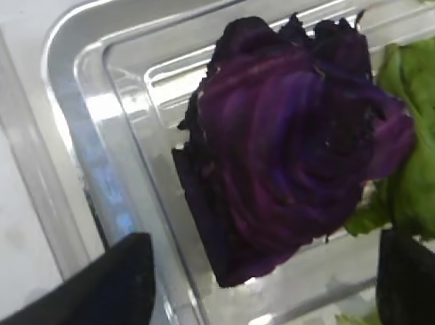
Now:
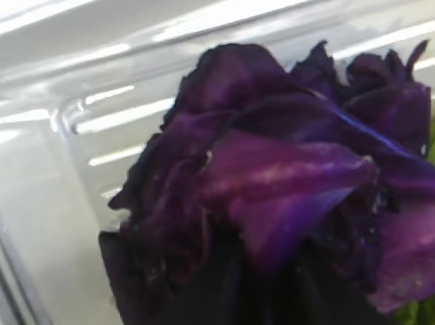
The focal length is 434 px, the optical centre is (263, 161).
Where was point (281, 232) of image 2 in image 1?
moved
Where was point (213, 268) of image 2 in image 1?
on the gripper
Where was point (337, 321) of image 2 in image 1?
on the gripper
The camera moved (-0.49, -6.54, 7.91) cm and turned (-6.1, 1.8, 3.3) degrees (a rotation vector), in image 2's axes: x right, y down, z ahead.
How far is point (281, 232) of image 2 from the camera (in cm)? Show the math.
Same point in image 1: it moved, so can't triangulate
Depth ≈ 9.5 cm
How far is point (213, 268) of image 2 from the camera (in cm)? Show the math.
Same point in image 1: it moves with the camera, so can't triangulate
Depth ≈ 9.4 cm
